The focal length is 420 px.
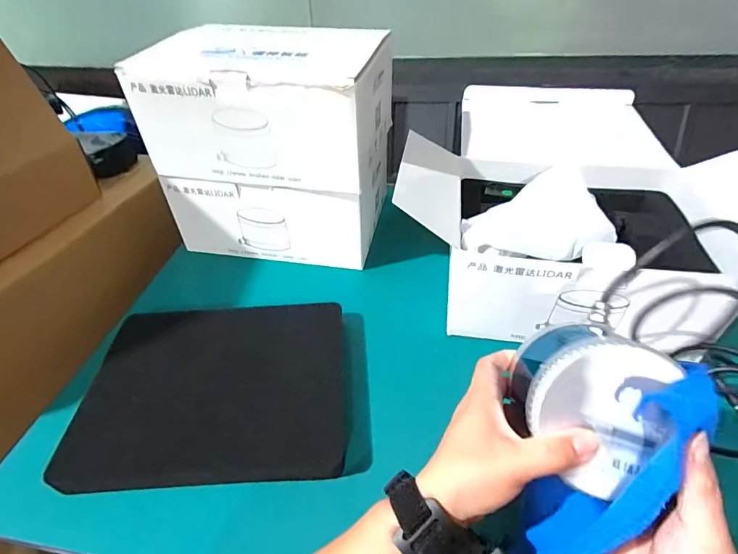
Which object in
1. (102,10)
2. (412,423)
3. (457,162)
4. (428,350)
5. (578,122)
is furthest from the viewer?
(102,10)

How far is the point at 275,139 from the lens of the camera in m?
0.457

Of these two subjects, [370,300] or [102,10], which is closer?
[370,300]

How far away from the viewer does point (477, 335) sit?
464mm

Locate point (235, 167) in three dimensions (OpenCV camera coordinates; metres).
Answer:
(-0.160, -0.131, 0.497)

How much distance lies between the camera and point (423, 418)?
0.410 metres

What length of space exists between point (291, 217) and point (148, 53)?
0.247 m

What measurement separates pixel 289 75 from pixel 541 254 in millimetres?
314

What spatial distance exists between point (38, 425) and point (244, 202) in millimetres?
320

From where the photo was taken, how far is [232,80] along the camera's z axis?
0.424m

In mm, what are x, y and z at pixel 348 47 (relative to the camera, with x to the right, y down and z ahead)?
(-23, -259, 469)

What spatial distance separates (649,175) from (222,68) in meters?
0.520

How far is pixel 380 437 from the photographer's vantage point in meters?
0.394

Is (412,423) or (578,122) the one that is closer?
(412,423)

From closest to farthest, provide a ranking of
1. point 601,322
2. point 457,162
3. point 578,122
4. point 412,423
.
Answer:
point 601,322 < point 412,423 < point 457,162 < point 578,122

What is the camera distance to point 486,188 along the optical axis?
55.0 centimetres

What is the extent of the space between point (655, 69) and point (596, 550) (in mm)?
971

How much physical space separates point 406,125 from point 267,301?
583 mm

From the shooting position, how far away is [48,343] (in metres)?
0.537

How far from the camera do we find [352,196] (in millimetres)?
494

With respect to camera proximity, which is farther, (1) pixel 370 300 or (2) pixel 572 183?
(1) pixel 370 300

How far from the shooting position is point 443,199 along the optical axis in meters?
0.454

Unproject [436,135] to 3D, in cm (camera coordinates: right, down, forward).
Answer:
(15.0, -31.7, 92.8)
